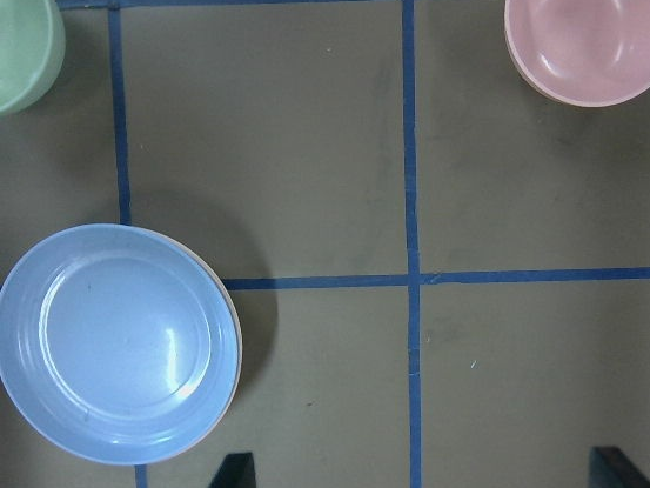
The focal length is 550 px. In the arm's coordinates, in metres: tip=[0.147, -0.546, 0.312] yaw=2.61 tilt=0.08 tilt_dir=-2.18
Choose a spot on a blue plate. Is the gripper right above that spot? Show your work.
Blue plate: pixel (121, 329)
Where the gripper would land: (391, 321)
Offset right in the image: about -0.234 m
Offset up in the image: about -0.001 m
Image right, in the arm's axes = (cos(yaw), sin(yaw)) = (cos(2.61), sin(2.61)) = (-0.862, 0.507)
Image up, in the arm's axes = (-sin(yaw), cos(yaw)) = (-0.507, -0.862)
Move = offset right * image right + offset up * image up = -0.234 * (-0.862, 0.507) + (-0.001) * (-0.507, -0.862) = (0.202, -0.118) m
Goal = tip + move = (0.147, -0.546) + (0.202, -0.118) = (0.349, -0.664) m
Length of the move = sqrt(0.202^2 + (-0.118)^2) = 0.234 m
Lined up (within 0.02 m)? 0.234 >= 0.02, so no
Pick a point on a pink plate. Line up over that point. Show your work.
Pink plate: pixel (591, 45)
Where the gripper would land: (391, 321)
Offset right in the image: about 0.169 m
Offset up in the image: about 0.227 m
Image right, in the arm's axes = (cos(yaw), sin(yaw)) = (cos(2.61), sin(2.61)) = (-0.862, 0.507)
Image up, in the arm's axes = (-sin(yaw), cos(yaw)) = (-0.507, -0.862)
Move = offset right * image right + offset up * image up = 0.169 * (-0.862, 0.507) + 0.227 * (-0.507, -0.862) = (-0.261, -0.110) m
Goal = tip + move = (0.147, -0.546) + (-0.261, -0.110) = (-0.114, -0.656) m
Length of the move = sqrt((-0.261)^2 + (-0.110)^2) = 0.283 m
Lined up before moving (within 0.02 m)? 0.283 >= 0.02, so no
